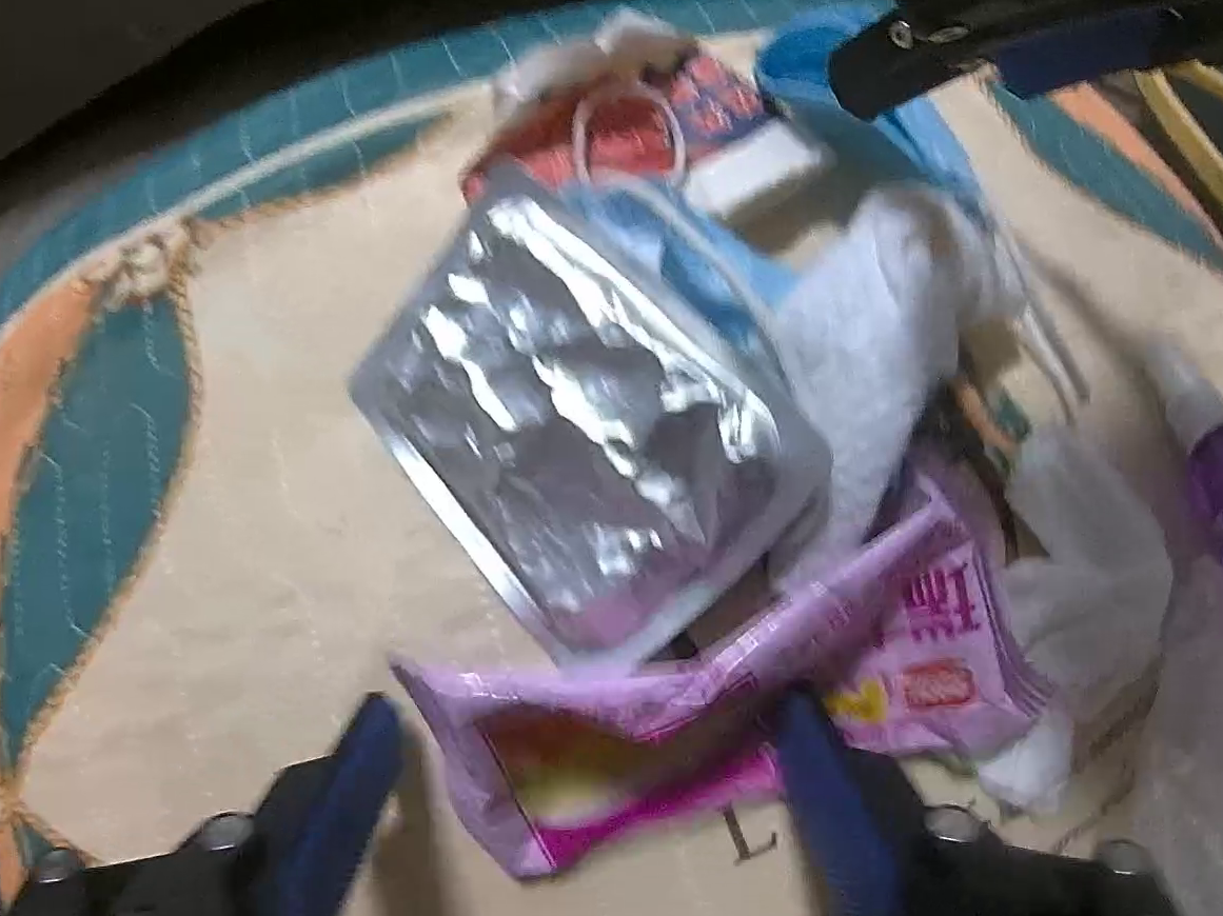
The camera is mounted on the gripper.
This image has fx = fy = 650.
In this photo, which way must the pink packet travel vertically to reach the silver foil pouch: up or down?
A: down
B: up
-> B
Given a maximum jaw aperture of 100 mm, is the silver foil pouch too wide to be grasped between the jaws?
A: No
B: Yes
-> A
